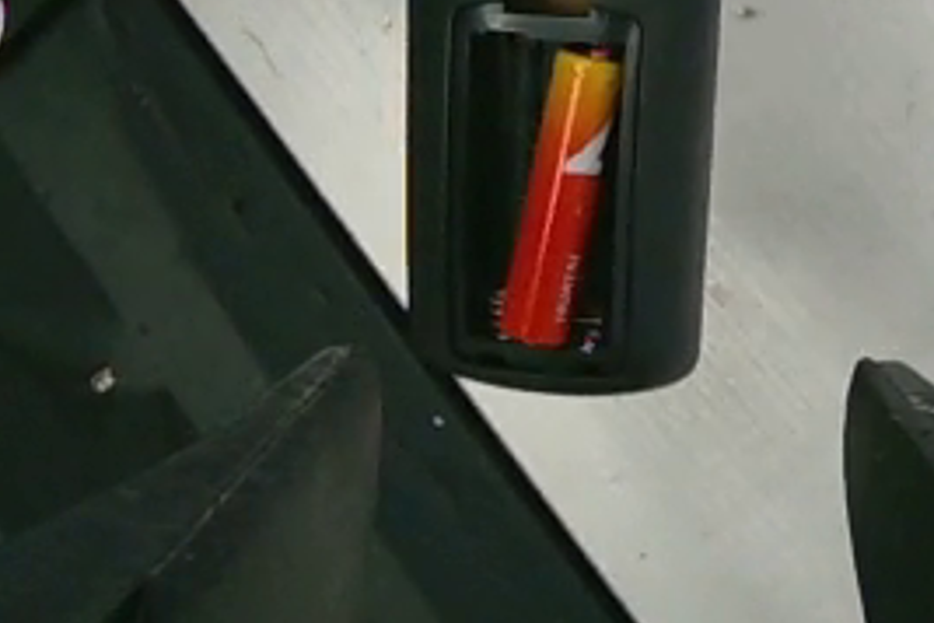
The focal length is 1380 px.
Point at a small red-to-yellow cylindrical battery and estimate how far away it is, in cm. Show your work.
Location: (582, 96)
Edges: (531, 345), (592, 54)
Span in pixels = sqrt((592 - 531)^2 + (345 - 54)^2) = 297 px
Physical span ≈ 4.0 cm
Distance from the camera = focal length * physical span / span in pixels = 1380 * 4.0 / 297 = 18.6 cm
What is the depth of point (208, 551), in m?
0.090
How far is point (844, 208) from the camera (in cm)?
32.2
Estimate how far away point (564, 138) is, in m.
0.177
